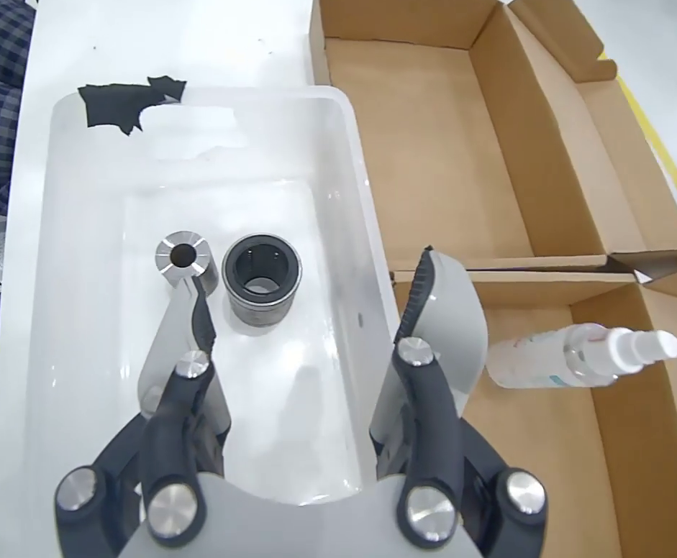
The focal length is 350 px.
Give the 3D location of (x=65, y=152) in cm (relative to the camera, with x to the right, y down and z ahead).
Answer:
(-18.0, -8.4, 20.9)

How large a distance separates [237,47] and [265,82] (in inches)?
2.32

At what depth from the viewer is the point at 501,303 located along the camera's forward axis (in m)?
0.307

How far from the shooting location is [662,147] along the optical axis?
4.823 feet

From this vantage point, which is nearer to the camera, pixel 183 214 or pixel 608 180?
pixel 183 214

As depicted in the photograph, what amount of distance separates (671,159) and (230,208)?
199.1 centimetres

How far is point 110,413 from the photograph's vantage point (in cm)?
23.3

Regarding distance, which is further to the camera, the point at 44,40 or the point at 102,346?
the point at 44,40

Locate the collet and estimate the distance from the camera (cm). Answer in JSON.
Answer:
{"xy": [185, 260], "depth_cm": 24.1}

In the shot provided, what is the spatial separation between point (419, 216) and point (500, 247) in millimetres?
87

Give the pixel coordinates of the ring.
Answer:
(265,275)

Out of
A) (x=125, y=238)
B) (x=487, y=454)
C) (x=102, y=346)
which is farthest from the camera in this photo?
(x=125, y=238)

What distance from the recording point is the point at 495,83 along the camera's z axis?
388 mm

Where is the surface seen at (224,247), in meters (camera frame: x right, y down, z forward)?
(-0.100, -0.028, 0.291)

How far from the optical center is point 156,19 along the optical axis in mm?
359

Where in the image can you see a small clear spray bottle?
(578, 355)

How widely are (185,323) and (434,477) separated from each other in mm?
77

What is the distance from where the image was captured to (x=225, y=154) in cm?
27.7

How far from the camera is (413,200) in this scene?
340 millimetres

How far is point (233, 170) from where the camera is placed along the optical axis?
0.980ft
